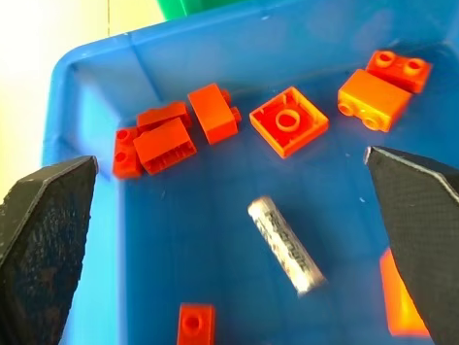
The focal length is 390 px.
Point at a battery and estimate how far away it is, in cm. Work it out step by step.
Location: (285, 245)
Edge pixels: (257, 199), (313, 288)
Apparent span = sqrt((313 - 257)^2 + (288 - 199)^2) = 105 px
Real span ≈ 4.8 cm
Distance from the camera = focal length * real span / apparent span = 390 * 4.8 / 105 = 17.8 cm
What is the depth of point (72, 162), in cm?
8.9
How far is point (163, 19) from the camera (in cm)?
28.3
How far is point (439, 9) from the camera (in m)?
0.195
